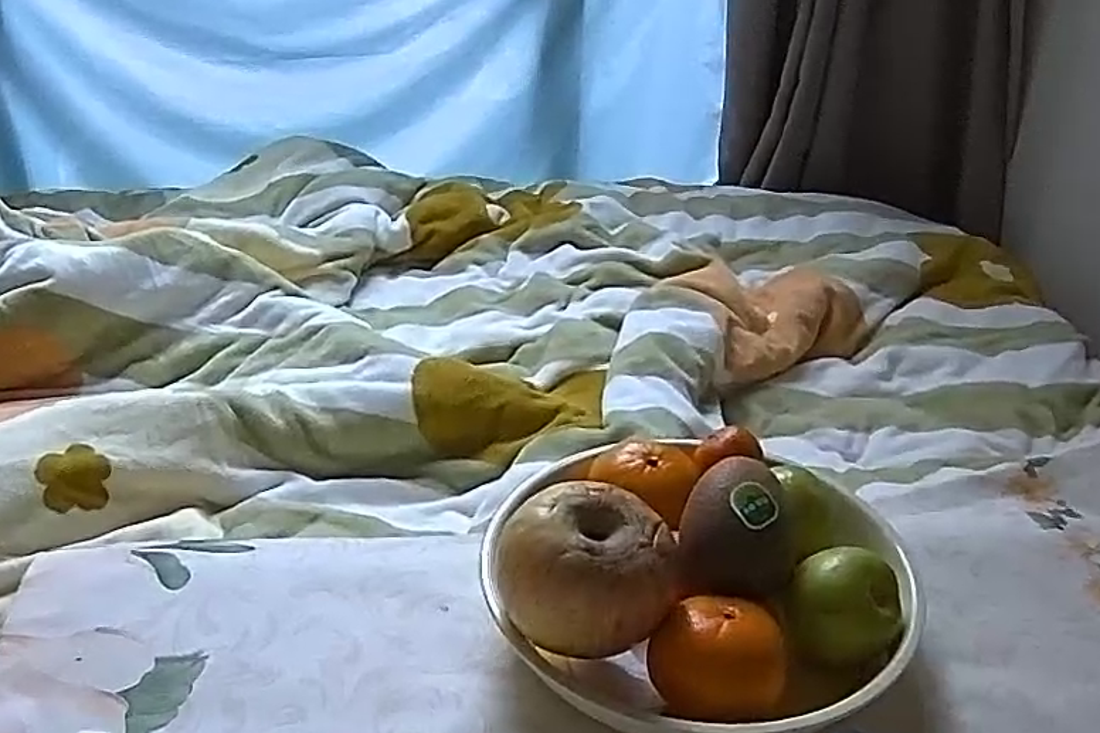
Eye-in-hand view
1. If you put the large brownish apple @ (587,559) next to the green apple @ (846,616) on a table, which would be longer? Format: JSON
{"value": "large brownish apple"}
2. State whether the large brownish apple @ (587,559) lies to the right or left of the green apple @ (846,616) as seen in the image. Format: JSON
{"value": "left"}
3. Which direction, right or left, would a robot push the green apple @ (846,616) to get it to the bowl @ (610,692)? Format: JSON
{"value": "left"}
